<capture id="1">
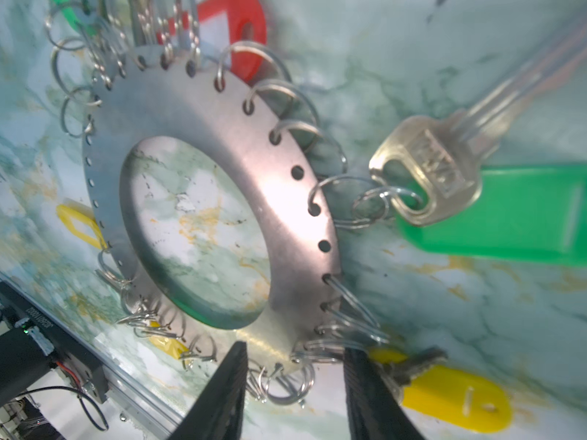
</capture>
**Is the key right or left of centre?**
Right.

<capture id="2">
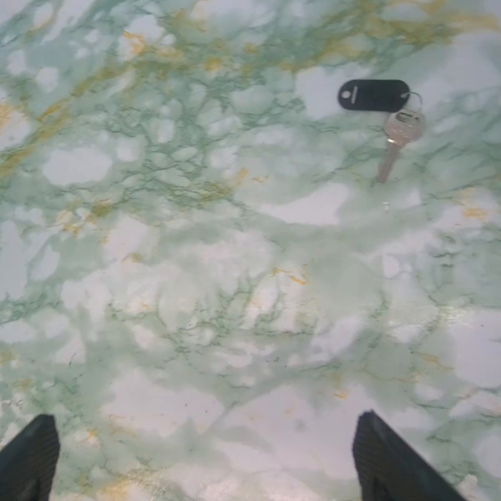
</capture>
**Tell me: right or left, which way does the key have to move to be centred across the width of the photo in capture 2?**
Left.

